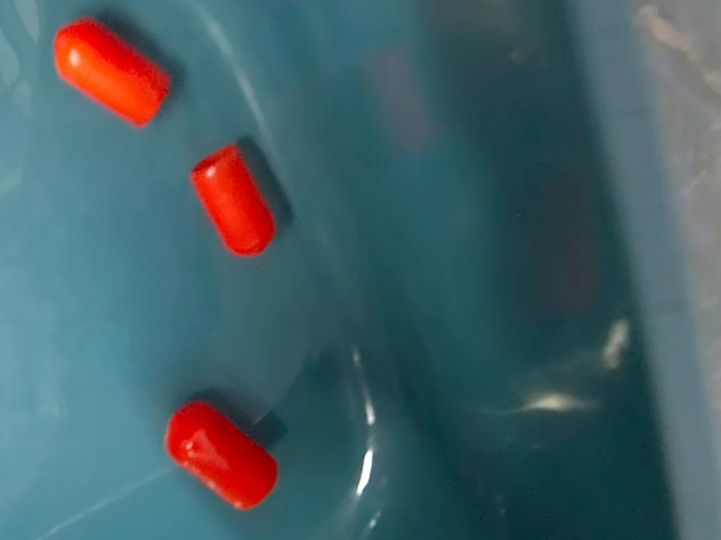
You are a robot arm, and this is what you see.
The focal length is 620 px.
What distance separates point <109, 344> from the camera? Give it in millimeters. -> 111
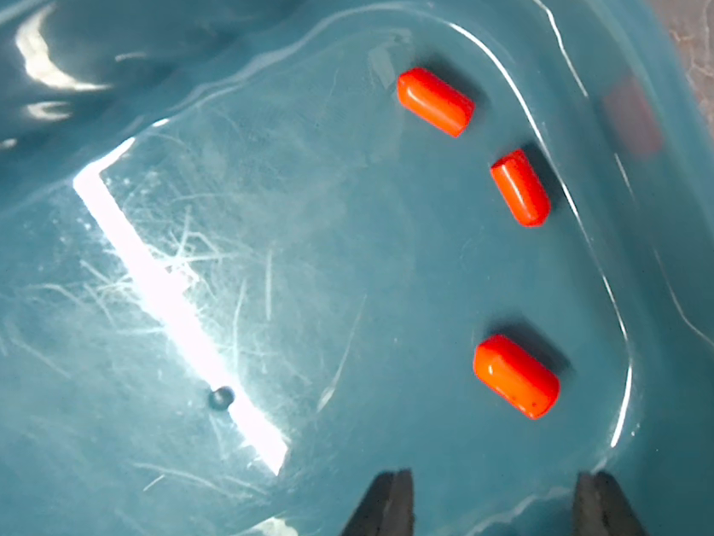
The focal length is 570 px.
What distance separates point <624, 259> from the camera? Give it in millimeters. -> 141
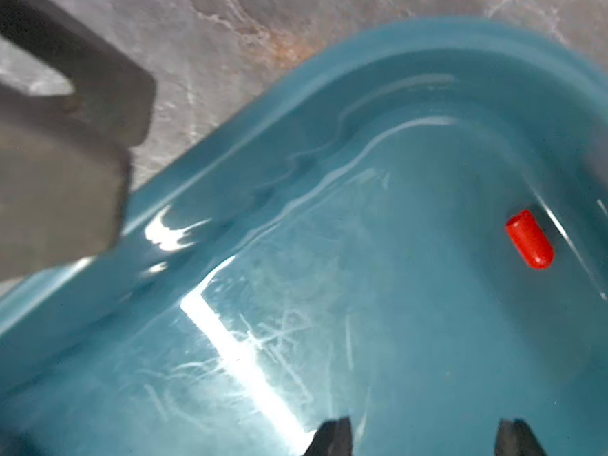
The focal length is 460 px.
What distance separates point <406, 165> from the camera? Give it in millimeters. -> 146
